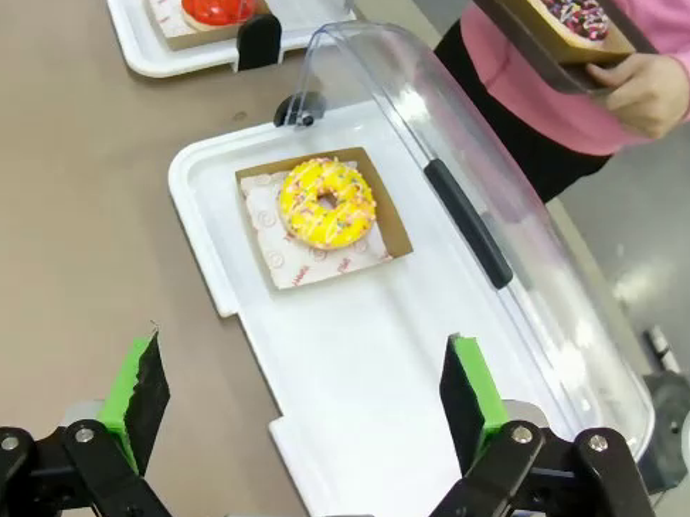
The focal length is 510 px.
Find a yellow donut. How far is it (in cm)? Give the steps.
Position in the image: (322, 177)
Endpoints: (279, 203), (374, 203)
Apparent size = 374 - 279 = 95 px
Real size ~ 9.3 cm
Distance from the camera = focal length * real size / apparent size = 510 * 9.3 / 95 = 49.9 cm
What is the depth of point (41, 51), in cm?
58.1
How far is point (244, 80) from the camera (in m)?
0.602
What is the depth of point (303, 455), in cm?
38.4
